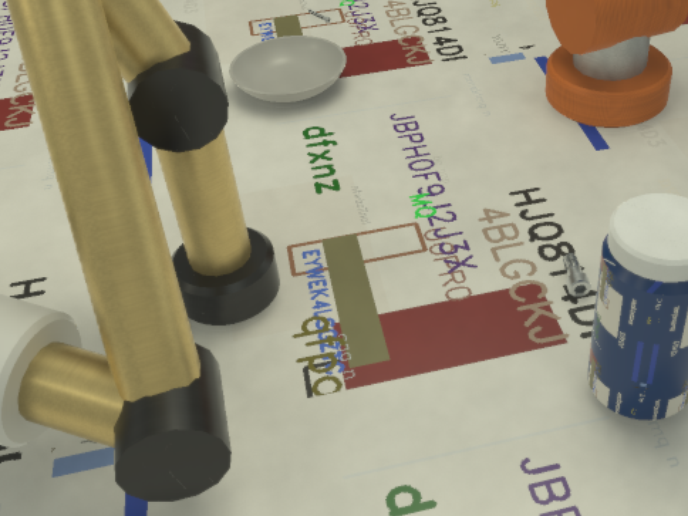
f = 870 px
Tell me: the bolt @ column 576, row 276 or the jar @ column 653, row 304, which is nearer the camera?
Answer:
the jar
What's the difference between how far the bowl @ column 287, row 67 is and how far point column 110, row 461 is from the camera? Give it in centimeters.
Answer:
roughly 31.1 cm
Which of these two is further from the camera: point column 213, row 162, point column 47, row 404?
Answer:
point column 213, row 162
Estimate the camera's range to point column 86, row 336. Give it in centimeters.
Answer:
roughly 60.2 cm
